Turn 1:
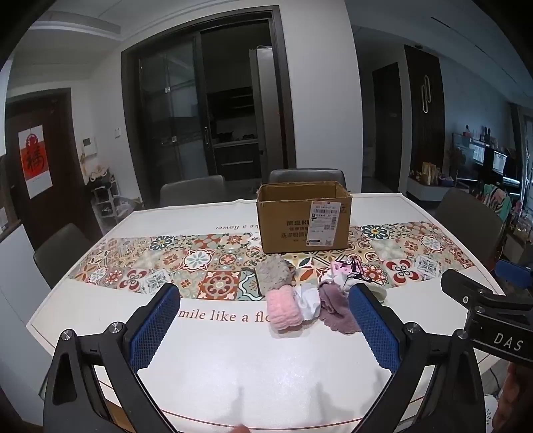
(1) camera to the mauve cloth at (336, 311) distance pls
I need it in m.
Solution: 0.335 meters.
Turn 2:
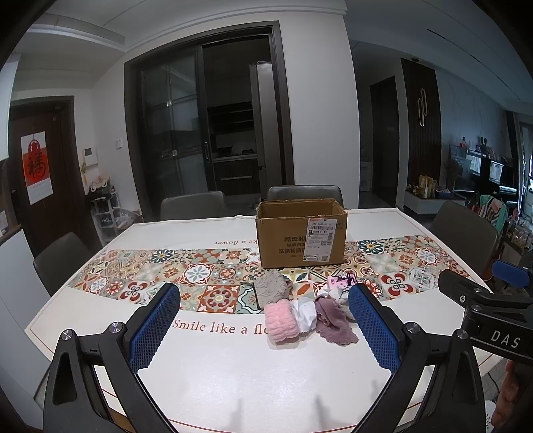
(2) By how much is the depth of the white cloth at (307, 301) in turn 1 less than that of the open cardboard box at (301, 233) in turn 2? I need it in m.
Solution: 0.145 meters.
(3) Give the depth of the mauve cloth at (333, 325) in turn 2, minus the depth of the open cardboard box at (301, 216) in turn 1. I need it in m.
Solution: -0.147 meters.
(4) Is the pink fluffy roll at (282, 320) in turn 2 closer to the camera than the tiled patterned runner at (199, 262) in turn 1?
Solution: Yes.
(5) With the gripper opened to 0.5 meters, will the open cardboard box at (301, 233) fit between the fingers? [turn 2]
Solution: Yes.
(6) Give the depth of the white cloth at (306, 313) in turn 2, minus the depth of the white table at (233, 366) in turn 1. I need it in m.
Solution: 0.089 meters.
